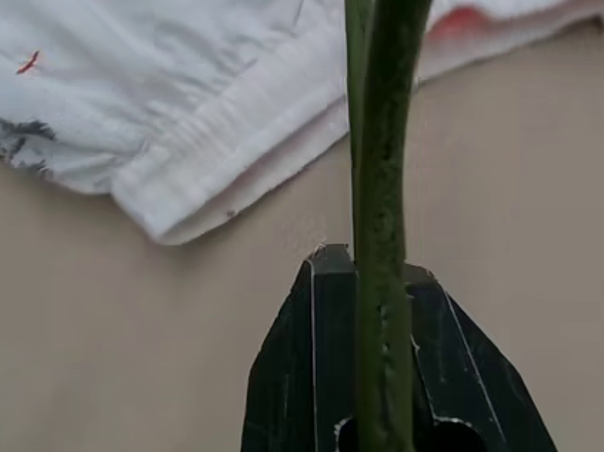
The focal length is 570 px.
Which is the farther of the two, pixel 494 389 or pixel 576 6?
pixel 576 6

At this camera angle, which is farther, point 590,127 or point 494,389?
point 590,127

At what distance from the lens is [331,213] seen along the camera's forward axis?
0.635 feet

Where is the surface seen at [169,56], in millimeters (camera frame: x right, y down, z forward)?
(-43, -55, 186)

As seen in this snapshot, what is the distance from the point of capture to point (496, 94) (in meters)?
0.21

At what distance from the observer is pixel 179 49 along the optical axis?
0.19 meters

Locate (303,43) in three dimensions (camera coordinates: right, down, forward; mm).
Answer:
(1, -62, 193)

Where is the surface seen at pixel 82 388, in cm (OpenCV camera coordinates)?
(-6.6, 4.9, 17.1)

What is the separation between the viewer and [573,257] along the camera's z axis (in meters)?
0.20

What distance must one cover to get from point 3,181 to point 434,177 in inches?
5.68

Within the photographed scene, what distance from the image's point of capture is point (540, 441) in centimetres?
5.9

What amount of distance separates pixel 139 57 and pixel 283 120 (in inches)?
2.00

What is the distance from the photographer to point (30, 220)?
18.0 centimetres

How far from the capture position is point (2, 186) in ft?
0.59

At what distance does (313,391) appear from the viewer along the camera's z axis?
6.3 cm

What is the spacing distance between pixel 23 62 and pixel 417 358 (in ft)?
0.53

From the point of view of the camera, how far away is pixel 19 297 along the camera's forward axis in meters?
0.17

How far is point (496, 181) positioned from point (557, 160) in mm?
28

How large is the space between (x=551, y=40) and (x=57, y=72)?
18.3 cm

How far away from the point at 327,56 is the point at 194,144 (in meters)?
0.06

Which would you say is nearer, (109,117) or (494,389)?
(494,389)
